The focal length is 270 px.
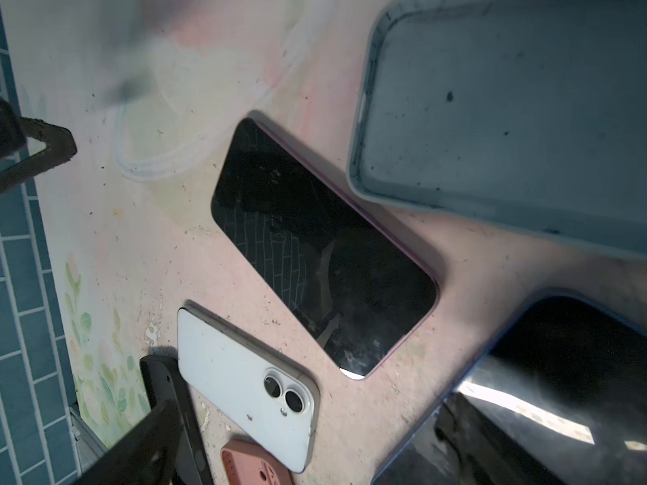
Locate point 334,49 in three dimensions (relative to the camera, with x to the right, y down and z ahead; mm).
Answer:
(5, -90, 140)

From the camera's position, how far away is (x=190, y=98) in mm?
200

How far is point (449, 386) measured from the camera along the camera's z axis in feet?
0.435

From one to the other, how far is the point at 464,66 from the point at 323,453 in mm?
218

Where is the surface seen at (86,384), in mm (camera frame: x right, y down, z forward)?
(-412, 231, 440)

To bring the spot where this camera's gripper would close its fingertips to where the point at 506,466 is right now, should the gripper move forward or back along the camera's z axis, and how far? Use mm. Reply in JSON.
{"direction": "back", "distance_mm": 30}

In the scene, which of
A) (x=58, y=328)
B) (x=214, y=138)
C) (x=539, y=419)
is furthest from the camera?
(x=58, y=328)

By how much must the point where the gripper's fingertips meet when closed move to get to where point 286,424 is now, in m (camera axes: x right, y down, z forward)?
(-0.019, 0.064, 0.092)

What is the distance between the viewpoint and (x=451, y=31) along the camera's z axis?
11.5cm

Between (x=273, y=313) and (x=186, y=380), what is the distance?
0.438ft

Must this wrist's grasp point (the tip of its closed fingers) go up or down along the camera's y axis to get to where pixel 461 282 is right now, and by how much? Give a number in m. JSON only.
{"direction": "up", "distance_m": 0.037}

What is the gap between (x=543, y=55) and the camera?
0.103 m

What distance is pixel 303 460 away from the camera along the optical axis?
181mm

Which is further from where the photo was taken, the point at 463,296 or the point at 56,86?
the point at 56,86

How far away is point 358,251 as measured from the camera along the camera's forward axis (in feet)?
0.467

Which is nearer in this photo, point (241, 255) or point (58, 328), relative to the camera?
point (241, 255)

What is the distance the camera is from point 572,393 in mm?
103

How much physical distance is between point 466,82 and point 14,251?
67.9 centimetres

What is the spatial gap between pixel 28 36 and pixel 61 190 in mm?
183

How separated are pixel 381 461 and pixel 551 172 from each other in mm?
161

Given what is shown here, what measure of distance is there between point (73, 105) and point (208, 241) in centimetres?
26.4

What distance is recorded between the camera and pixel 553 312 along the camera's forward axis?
0.335 feet

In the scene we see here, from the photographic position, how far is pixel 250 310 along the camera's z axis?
197 millimetres

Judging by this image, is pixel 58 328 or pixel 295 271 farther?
pixel 58 328

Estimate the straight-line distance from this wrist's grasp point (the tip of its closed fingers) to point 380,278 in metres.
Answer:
0.068

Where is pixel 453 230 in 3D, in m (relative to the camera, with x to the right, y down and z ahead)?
(0.057, -0.005, 0.124)

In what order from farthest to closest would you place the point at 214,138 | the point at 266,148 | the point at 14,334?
the point at 14,334 > the point at 214,138 > the point at 266,148
